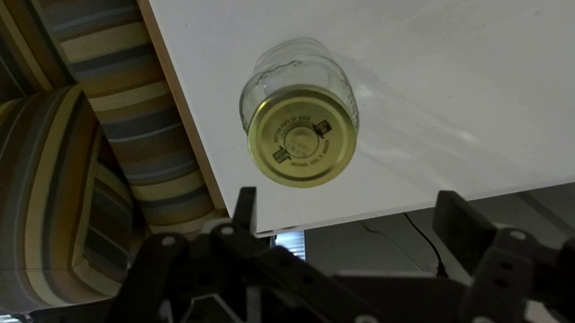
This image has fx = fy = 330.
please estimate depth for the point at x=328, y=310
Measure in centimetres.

7.2 cm

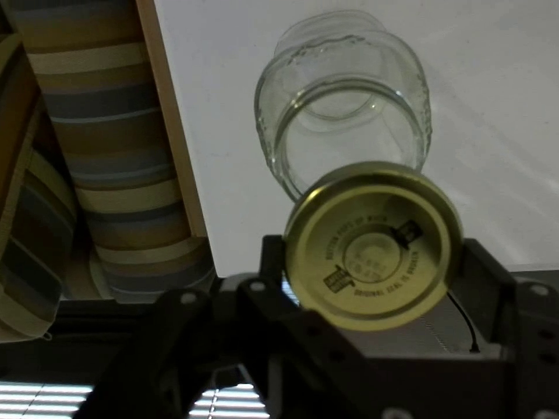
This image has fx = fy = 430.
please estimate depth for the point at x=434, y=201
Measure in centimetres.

14.7 cm

